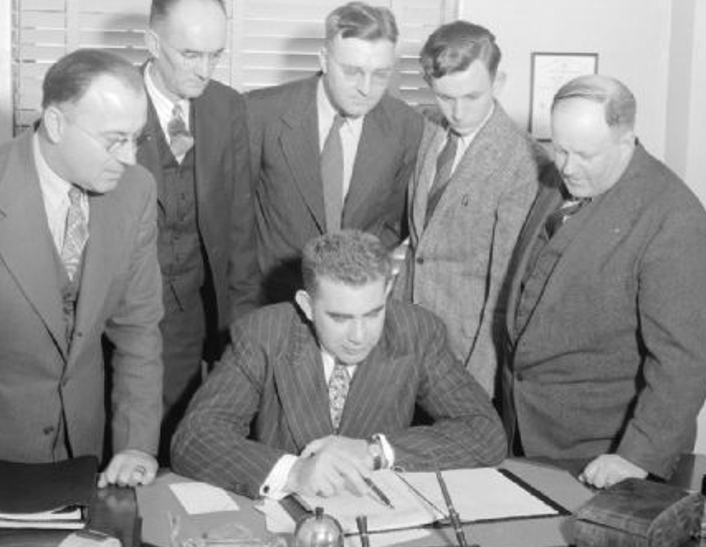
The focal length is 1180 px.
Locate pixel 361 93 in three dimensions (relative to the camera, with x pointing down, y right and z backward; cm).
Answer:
(-50, 2, -330)

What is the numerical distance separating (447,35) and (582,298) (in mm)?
812

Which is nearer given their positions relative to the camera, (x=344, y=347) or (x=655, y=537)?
(x=655, y=537)

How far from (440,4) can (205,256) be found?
5.91 feet

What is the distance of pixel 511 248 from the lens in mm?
3174

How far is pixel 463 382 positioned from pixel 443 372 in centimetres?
5

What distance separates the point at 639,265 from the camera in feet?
9.01

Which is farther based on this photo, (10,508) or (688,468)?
(688,468)

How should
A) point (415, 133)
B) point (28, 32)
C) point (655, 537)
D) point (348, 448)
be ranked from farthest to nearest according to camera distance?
point (28, 32), point (415, 133), point (348, 448), point (655, 537)

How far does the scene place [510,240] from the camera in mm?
3170

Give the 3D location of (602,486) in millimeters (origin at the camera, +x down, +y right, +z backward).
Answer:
(441, 516, -2456)

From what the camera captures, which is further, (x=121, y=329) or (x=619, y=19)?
(x=619, y=19)

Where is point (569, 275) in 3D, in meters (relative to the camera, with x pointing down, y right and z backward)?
(0.00, 0.52, -2.83)

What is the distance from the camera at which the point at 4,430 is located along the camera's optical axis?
249 cm

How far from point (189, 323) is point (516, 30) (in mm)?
1970

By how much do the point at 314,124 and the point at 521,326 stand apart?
0.91m

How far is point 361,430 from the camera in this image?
2.66 meters

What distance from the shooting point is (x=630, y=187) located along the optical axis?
9.14 feet

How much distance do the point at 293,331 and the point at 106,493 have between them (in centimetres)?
61

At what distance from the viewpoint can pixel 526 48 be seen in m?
4.70

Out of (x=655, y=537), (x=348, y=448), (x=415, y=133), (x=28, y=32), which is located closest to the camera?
(x=655, y=537)

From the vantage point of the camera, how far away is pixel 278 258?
3.53m

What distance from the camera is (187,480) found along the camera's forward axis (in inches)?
95.8
